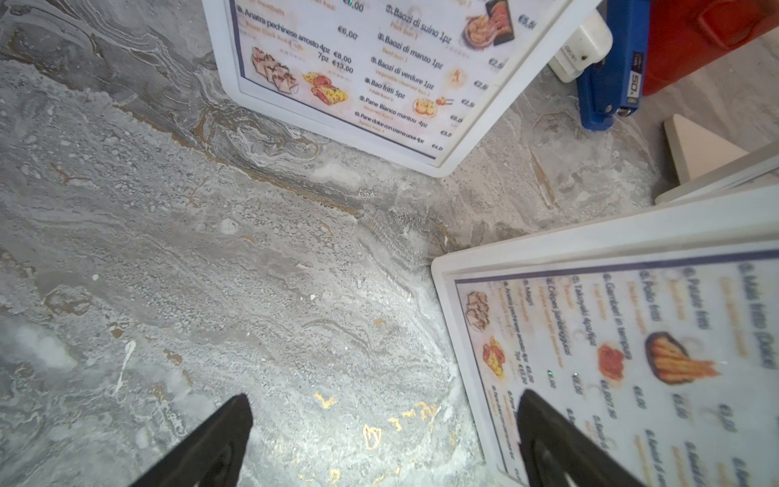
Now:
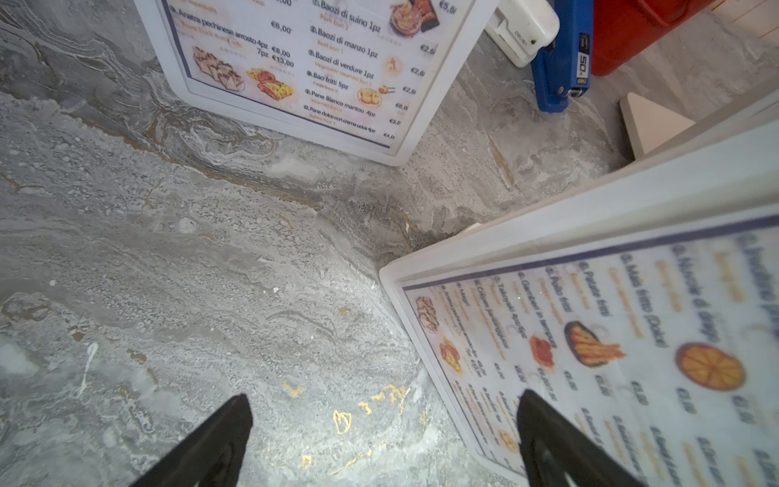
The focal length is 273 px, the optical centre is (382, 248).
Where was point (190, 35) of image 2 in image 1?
[252, 35]
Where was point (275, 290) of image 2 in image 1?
[312, 297]
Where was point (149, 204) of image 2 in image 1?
[192, 203]
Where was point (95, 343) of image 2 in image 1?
[133, 341]
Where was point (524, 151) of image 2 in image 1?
[565, 169]
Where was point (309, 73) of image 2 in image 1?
[367, 80]
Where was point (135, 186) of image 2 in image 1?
[180, 183]
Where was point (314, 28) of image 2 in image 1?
[382, 36]
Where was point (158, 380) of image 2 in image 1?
[193, 382]
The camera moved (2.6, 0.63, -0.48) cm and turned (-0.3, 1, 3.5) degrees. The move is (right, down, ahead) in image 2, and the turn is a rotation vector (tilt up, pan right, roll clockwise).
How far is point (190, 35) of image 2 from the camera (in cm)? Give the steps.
Match in image 1: (252, 35)
Lens distortion: small, but non-square pixels can throw off triangulation
Depth by eye ≈ 14.6 cm
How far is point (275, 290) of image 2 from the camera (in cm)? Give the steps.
Match in image 1: (312, 297)
Lens distortion: small
Corrected for the turn = (312, 297) rotated by (0.3, -1, -3.5) degrees = (310, 300)
Disparity in x = 310 − 275 = 35 px
Pixels from centre = 310 − 382 = -72 px
Depth = (focal length × move right − pixels from centre × move ahead) ÷ disparity = (273 × 2.6 − (-72) × (-0.48)) ÷ 35 = (709.8 − 34.56) ÷ 35 = 675.24 ÷ 35 = 19.3 cm
